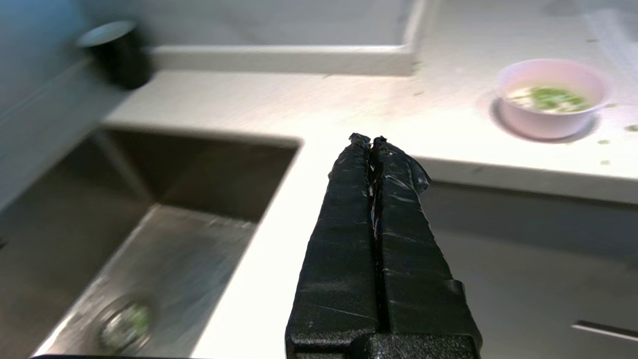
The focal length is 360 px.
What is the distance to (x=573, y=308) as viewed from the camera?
601 mm

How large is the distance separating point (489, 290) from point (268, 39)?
58.4 centimetres

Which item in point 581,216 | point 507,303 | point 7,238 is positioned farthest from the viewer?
point 507,303

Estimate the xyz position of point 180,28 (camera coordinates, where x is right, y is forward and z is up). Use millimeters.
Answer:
(-241, 638, 264)

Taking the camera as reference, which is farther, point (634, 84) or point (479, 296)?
point (479, 296)

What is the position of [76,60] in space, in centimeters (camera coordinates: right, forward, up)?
(-46.6, 70.7, 22.9)

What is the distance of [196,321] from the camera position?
22.89 inches

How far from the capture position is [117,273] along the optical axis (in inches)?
26.27

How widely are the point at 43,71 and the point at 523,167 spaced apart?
0.793 metres

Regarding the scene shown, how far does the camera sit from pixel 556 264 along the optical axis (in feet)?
1.724

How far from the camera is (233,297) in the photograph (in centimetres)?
34.9

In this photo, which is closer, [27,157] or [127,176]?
[27,157]

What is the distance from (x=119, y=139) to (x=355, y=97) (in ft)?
1.353

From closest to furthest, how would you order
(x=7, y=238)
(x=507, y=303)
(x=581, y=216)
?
(x=581, y=216)
(x=7, y=238)
(x=507, y=303)

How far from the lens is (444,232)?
1.797ft

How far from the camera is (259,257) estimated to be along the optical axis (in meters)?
0.375

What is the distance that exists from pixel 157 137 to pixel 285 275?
0.367m

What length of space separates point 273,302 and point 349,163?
0.825 ft

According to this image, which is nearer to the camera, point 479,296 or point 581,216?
point 581,216

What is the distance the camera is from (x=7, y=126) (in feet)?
2.009

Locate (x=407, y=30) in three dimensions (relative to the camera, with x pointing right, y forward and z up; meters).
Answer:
(0.143, 0.570, 0.239)

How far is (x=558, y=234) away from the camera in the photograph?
474 millimetres

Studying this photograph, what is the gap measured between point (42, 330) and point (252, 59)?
1.839ft
